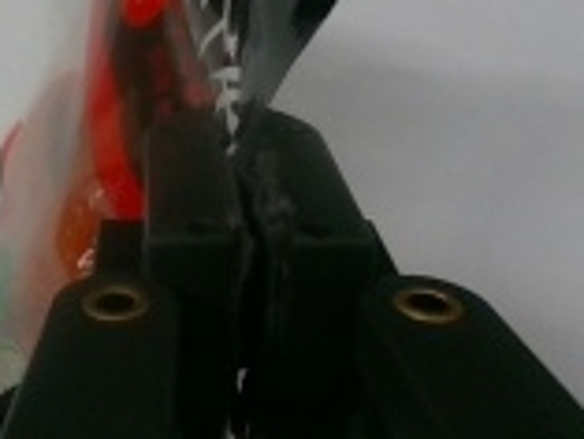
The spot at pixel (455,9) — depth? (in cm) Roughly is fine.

26 cm

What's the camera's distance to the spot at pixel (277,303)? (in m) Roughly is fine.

0.08 m

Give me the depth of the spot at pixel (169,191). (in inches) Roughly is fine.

3 in

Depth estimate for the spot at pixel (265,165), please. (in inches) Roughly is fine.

4 in

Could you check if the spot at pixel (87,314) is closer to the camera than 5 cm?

no

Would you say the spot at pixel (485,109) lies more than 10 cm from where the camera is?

yes

